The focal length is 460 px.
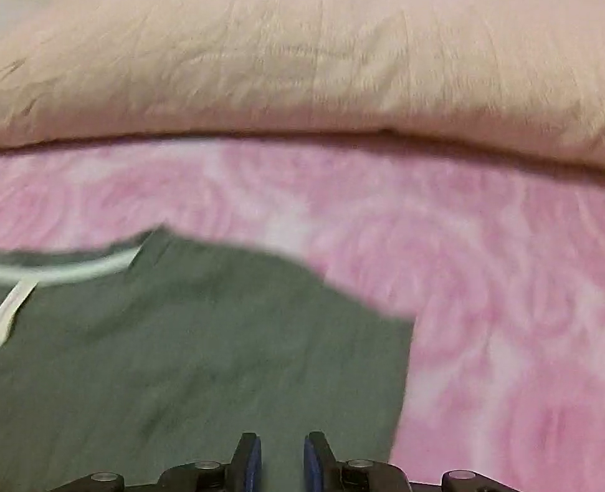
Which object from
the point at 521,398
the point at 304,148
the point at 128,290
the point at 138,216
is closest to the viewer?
the point at 521,398

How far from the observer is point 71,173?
0.335 meters

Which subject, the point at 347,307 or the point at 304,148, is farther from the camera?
the point at 304,148

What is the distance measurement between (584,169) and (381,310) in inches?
10.77

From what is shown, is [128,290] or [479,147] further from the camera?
[479,147]

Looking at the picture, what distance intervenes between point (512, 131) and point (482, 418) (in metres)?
0.230

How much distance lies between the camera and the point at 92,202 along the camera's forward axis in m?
0.307

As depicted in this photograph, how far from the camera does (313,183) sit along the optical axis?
1.047 feet

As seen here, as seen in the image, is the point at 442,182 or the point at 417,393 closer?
the point at 417,393

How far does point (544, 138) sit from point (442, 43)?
0.108 metres

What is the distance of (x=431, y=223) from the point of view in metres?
0.294

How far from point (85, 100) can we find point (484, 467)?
14.66 inches

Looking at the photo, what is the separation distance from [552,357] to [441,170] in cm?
16.6

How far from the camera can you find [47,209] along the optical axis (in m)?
0.303

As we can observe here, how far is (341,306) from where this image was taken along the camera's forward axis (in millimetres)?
241

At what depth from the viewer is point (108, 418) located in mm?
191

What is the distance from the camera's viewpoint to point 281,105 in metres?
0.338

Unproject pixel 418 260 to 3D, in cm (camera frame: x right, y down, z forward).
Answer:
(6.8, 0.7, 26.9)

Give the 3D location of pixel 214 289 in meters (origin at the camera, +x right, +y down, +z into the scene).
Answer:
(-0.048, 0.023, 0.248)

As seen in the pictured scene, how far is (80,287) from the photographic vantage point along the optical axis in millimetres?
250

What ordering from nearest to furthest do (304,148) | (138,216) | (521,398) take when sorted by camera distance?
(521,398), (138,216), (304,148)

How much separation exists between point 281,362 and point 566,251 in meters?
0.212

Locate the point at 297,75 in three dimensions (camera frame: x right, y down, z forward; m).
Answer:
(-0.002, -0.128, 0.329)
